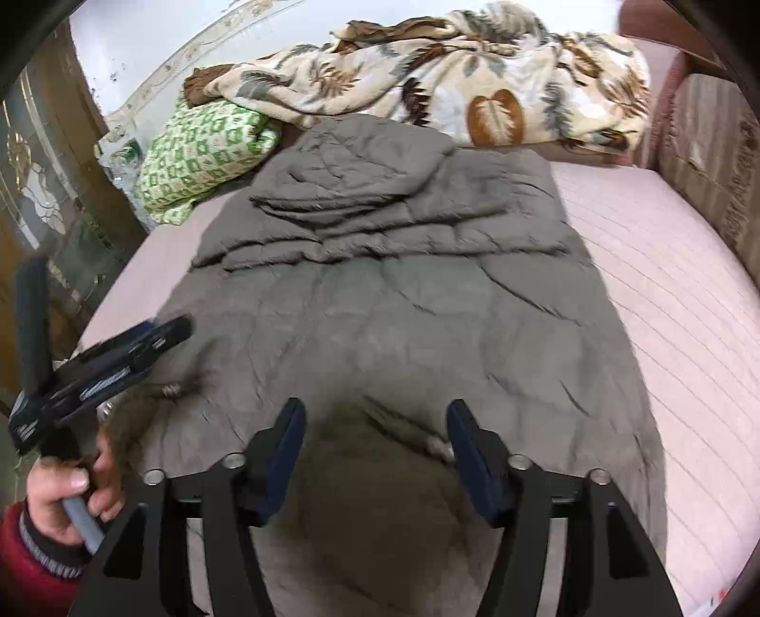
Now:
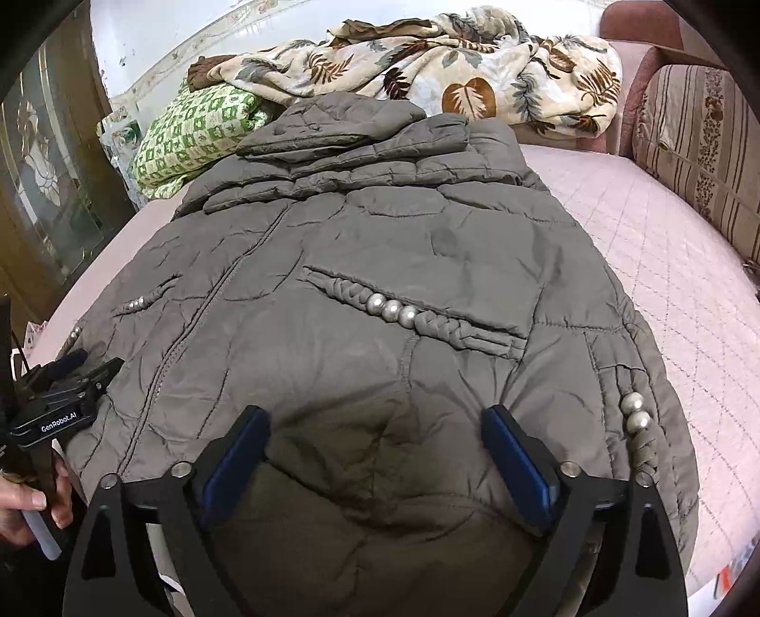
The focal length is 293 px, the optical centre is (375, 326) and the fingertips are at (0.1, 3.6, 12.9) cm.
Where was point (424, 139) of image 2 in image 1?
[465, 200]
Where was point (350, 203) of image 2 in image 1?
[390, 287]
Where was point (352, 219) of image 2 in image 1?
[397, 316]
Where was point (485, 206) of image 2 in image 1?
[536, 306]
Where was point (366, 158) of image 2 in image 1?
[401, 223]
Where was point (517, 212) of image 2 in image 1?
[568, 318]
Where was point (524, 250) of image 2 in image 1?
[571, 373]
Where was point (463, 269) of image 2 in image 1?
[517, 409]
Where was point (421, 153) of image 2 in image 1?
[462, 217]
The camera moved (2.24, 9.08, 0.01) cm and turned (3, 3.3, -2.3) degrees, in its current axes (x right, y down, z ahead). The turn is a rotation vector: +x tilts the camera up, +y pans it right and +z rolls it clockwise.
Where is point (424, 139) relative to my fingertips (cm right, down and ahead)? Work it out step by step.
Match in image 1: (465, 200)
Lens distortion: too large to triangulate
Depth ≈ 25.2 cm
Right of the camera ≈ 5.1 cm
Down from the camera ≈ -19.2 cm
Offset = (right, down, depth) − fingertips = (5.1, -19.2, 25.2) − (0.1, 3.6, 12.9) = (5.0, -22.8, 12.3) cm
Between the fingers? no
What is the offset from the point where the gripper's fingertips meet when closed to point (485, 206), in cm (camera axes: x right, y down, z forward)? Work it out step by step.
Match in image 1: (536, 306)
Lens distortion: too large to triangulate
Depth ≈ 20.3 cm
Right of the camera ≈ 8.6 cm
Down from the camera ≈ -9.4 cm
Offset = (right, down, depth) − fingertips = (8.6, -9.4, 20.3) − (0.1, 3.6, 12.9) = (8.5, -13.0, 7.4) cm
Between the fingers? no
